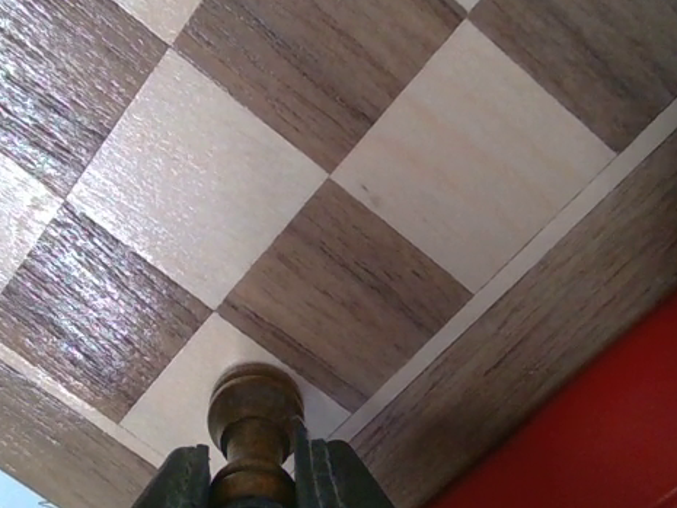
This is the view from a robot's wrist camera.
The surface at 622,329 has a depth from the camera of 0.11 m.
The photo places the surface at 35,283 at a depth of 0.10 m.
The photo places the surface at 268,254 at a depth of 0.10 m.
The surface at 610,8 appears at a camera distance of 0.09 m.
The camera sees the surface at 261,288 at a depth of 0.10 m.
